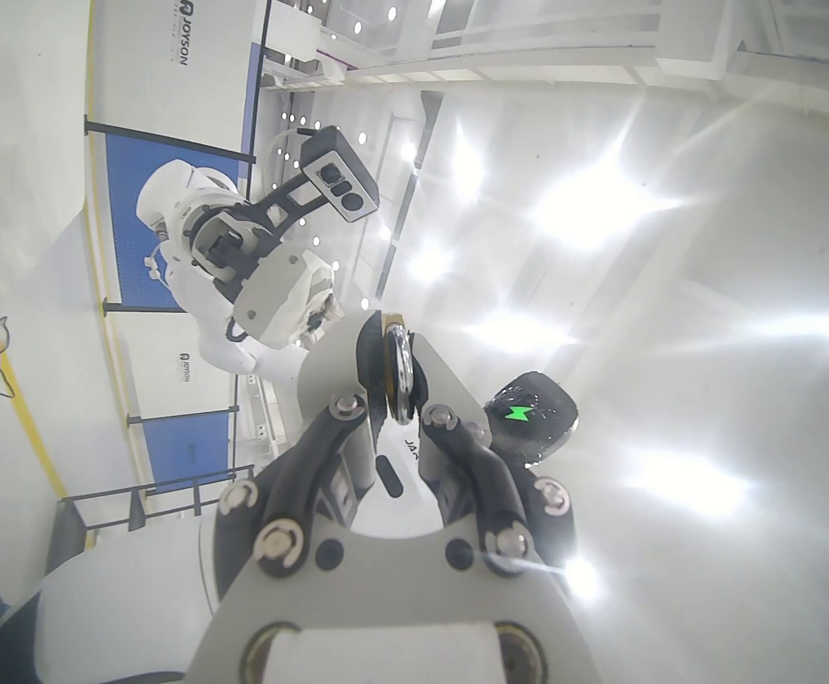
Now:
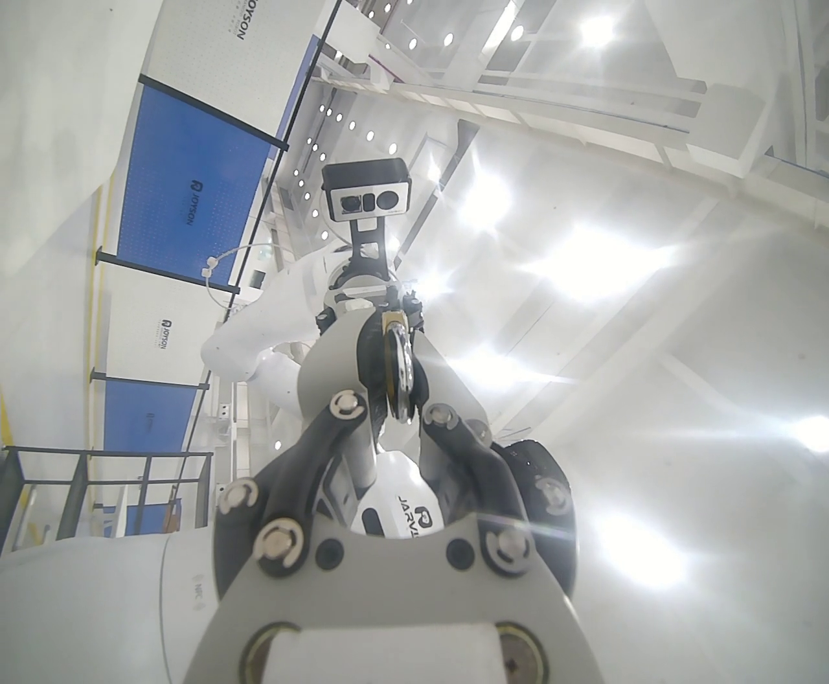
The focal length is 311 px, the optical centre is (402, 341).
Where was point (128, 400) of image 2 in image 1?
[167, 437]
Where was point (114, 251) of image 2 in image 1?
[119, 299]
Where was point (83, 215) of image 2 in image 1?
[82, 271]
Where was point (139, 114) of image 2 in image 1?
[109, 163]
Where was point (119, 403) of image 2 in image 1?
[160, 441]
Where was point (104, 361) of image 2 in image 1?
[136, 405]
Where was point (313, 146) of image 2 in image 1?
[285, 156]
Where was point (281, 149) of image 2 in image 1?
[249, 163]
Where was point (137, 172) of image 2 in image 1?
[121, 219]
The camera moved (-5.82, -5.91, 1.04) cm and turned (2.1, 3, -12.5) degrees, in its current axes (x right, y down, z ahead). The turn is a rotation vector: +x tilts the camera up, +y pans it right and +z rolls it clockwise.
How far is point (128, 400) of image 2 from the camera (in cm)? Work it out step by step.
In image 1: (167, 437)
Lens distortion: too large to triangulate
Depth ≈ 351.1 cm
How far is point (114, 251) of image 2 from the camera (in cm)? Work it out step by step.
In image 1: (119, 299)
Lens distortion: too large to triangulate
Depth ≈ 255.6 cm
